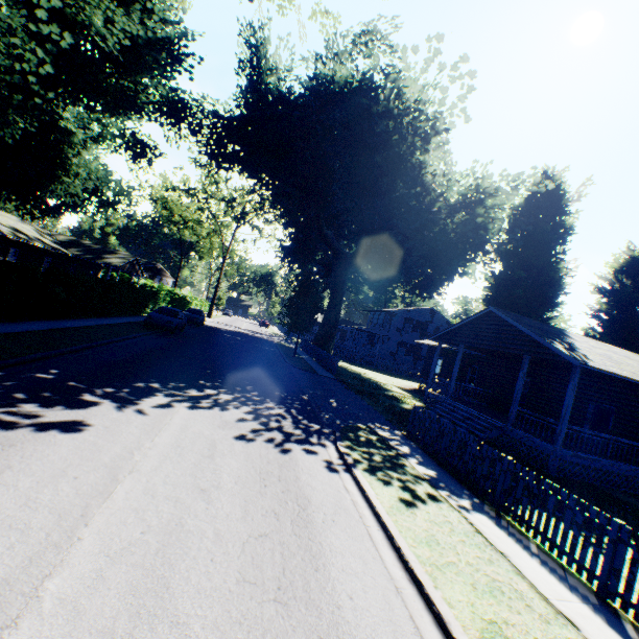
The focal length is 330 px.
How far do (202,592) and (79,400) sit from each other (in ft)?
19.9

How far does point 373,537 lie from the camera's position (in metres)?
5.57

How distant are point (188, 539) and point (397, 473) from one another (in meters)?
5.53

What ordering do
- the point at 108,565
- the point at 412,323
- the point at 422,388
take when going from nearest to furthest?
1. the point at 108,565
2. the point at 422,388
3. the point at 412,323

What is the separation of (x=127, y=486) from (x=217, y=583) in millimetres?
2233

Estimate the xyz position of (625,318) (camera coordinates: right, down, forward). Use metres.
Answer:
(24.55, -0.07, 26.43)

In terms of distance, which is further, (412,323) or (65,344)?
(412,323)

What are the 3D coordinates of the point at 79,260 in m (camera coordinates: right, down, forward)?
(-29.23, -7.24, 41.11)

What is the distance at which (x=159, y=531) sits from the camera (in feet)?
14.3

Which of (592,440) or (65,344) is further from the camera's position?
(592,440)

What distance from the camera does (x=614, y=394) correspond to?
630 inches

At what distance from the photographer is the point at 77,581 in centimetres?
339

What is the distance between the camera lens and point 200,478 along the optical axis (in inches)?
231

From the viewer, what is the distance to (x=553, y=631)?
435 cm

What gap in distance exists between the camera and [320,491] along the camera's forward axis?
21.8 ft

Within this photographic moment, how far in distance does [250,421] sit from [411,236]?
28.2 metres

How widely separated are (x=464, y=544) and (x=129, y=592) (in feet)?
17.2

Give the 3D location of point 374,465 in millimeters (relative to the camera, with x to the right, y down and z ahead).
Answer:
(1402, 3707, 8533)

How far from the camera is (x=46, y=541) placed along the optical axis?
12.3ft

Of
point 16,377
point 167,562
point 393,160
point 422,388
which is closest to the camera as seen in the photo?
point 167,562

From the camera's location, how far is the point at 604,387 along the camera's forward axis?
54.2 feet

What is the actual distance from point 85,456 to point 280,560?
3660 millimetres

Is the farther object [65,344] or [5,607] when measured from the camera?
[65,344]
